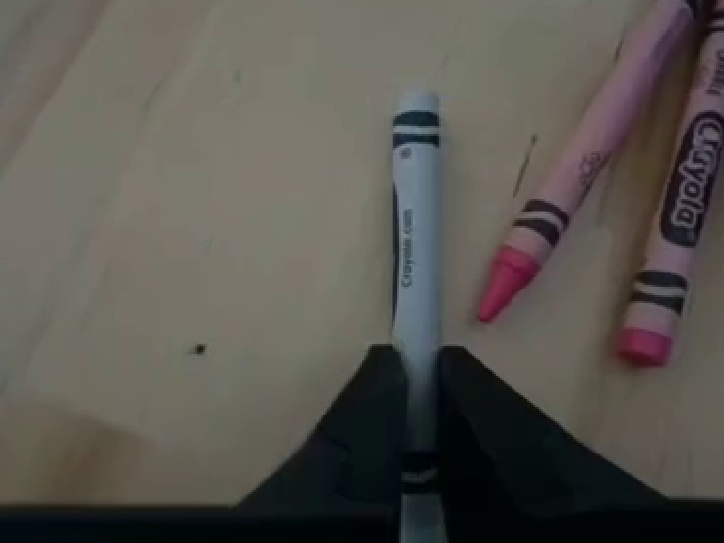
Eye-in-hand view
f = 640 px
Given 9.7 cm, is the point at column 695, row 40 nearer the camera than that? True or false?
False
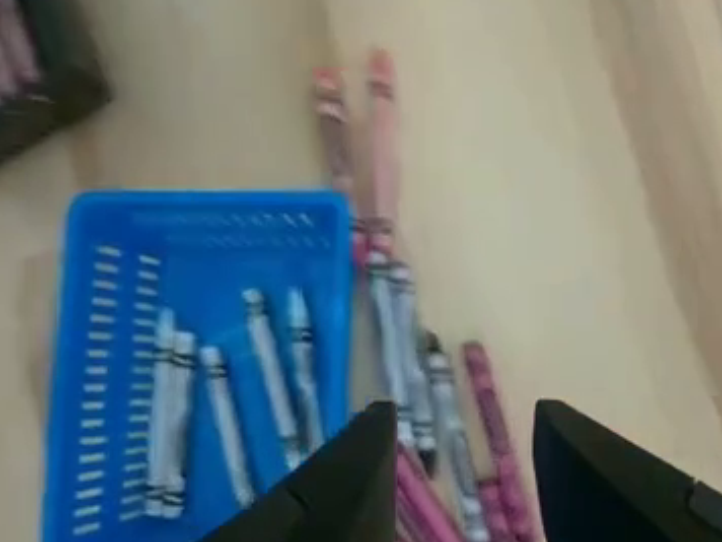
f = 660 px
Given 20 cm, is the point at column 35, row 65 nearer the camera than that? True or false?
False
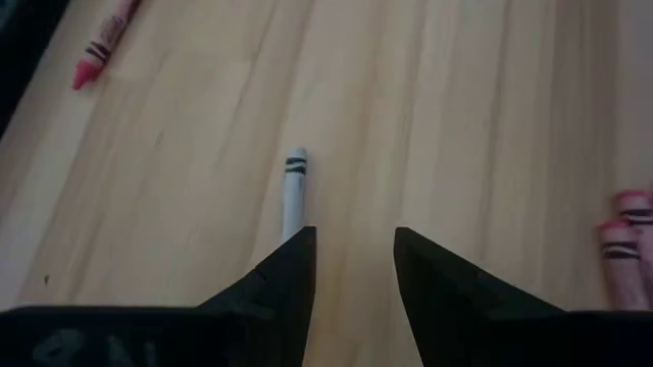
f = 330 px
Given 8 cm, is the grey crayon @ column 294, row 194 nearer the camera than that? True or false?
False
